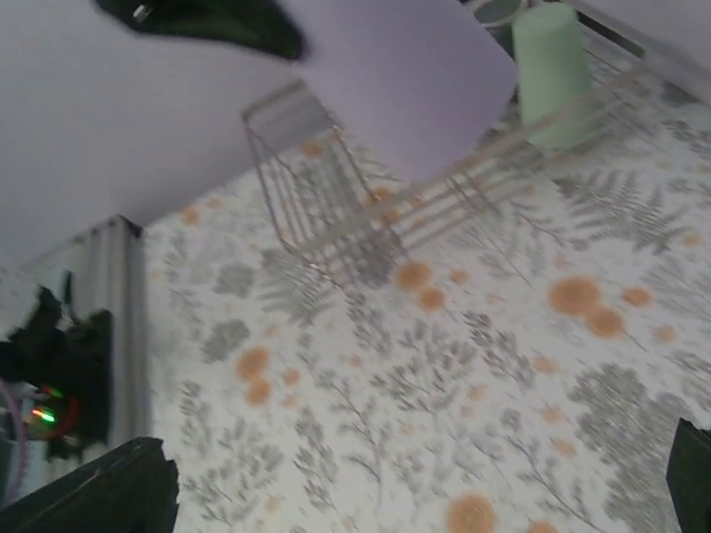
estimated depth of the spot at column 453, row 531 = 40.2cm
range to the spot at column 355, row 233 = 66.3cm
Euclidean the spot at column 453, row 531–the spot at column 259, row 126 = 65.6cm
